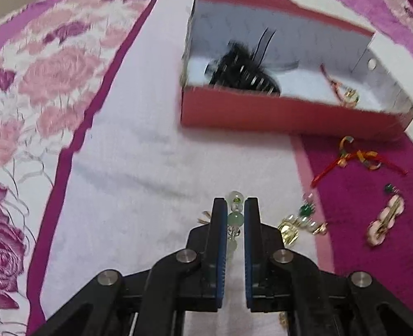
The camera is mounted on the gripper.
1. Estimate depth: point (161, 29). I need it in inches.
Looks like 13.6 inches.
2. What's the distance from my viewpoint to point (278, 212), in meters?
The depth is 0.183 meters.
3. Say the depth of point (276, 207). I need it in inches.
About 7.3 inches.
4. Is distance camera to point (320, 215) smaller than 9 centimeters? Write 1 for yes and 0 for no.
0
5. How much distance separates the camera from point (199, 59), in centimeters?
Maybe 30.1 centimeters.
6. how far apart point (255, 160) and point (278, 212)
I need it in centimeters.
Looks like 5.1 centimeters.
